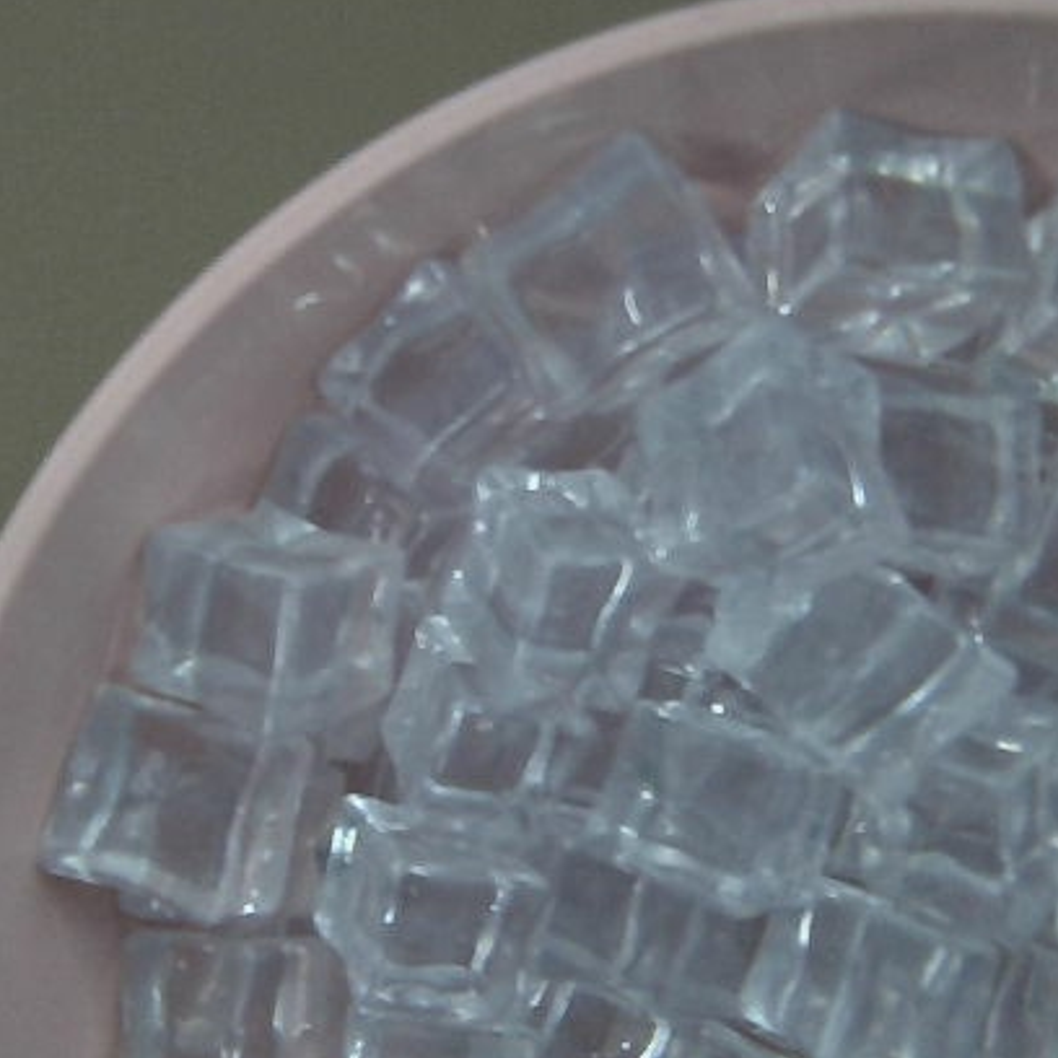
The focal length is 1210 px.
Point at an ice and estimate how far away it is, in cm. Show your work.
Position in the image: (885, 239)
Opposite edges: (750, 213), (1031, 266)
Apparent span = √((1031 − 750)² + (266 − 213)²) = 286 px
Real span ≈ 3.2 cm
Distance from the camera = focal length × real span / apparent span = 1210 × 3.2 / 286 = 13.5 cm
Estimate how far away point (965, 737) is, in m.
0.15
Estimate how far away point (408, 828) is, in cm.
15.3
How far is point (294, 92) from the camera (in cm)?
20.7
